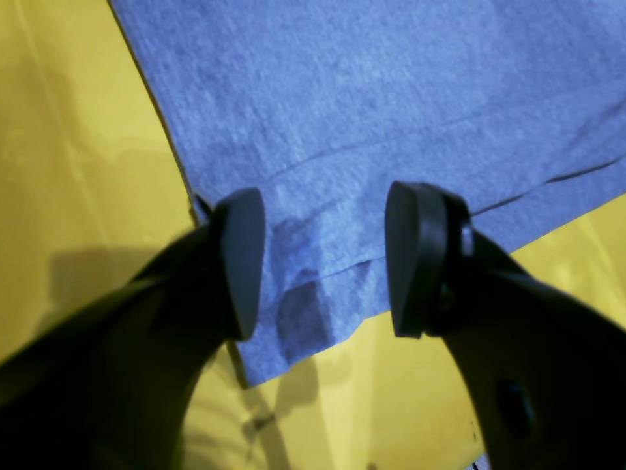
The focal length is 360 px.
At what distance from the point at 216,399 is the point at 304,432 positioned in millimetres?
51

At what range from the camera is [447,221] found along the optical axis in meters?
0.083

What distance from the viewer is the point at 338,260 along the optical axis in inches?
8.25

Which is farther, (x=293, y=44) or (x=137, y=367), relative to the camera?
(x=293, y=44)

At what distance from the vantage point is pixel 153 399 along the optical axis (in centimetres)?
7.1

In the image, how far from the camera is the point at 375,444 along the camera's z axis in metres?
0.198

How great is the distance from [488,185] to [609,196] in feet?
0.470

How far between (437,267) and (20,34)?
0.250 metres

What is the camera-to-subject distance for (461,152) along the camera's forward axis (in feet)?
0.847

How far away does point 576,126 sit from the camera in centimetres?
30.5

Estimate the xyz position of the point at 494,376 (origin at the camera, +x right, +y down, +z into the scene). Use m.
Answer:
(0.038, 0.030, 0.072)

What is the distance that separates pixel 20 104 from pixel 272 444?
22.0 centimetres

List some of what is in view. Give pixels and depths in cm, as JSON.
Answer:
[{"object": "shirt", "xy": [404, 85], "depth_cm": 26.1}]

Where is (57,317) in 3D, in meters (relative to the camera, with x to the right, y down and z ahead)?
(-0.121, 0.039, 0.174)

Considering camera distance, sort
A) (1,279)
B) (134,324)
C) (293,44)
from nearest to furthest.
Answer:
(134,324)
(1,279)
(293,44)

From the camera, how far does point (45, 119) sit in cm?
19.2

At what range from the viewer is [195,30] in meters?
0.222

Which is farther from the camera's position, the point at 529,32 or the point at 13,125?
the point at 529,32
